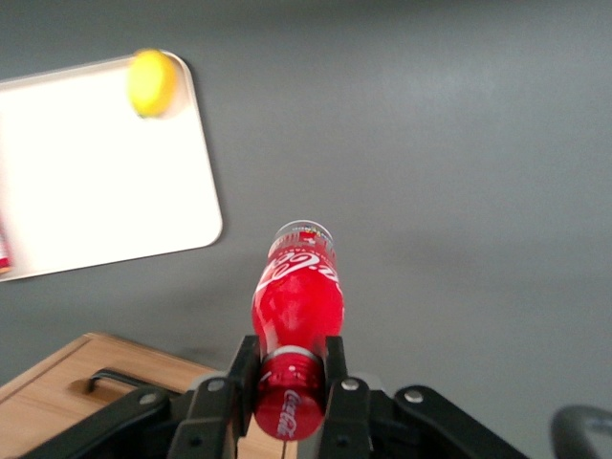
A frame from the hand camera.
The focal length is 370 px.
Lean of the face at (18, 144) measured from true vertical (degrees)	89
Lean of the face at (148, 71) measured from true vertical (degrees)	79
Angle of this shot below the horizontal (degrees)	81
